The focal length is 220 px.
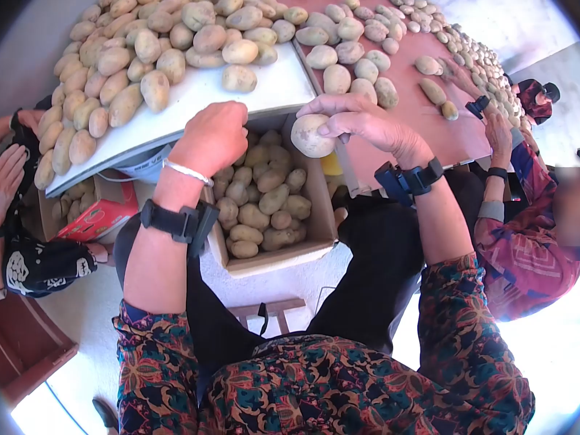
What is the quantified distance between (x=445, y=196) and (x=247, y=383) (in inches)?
12.74

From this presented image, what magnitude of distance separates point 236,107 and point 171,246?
16.7 cm

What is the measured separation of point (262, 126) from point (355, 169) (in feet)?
1.408

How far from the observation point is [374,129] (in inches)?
8.78

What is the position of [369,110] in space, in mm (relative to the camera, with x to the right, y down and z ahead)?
(91, -124, 225)

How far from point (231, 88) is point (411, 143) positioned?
288mm

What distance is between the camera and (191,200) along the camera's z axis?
0.652ft

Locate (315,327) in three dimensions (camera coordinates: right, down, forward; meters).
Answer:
(0.052, 0.226, 0.416)

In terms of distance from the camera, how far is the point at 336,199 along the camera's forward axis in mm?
743

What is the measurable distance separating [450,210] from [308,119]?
0.715 feet

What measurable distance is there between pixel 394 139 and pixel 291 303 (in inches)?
24.46

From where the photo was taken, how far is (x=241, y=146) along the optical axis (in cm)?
23.9

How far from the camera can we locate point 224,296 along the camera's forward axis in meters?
0.683

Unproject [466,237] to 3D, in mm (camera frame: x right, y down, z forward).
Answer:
(238, 25, 229)

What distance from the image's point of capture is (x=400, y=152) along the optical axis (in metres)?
0.243

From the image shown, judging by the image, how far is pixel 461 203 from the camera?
16.49 inches

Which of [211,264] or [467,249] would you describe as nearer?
[467,249]

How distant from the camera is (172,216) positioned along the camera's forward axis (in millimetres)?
185

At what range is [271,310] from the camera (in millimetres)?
685
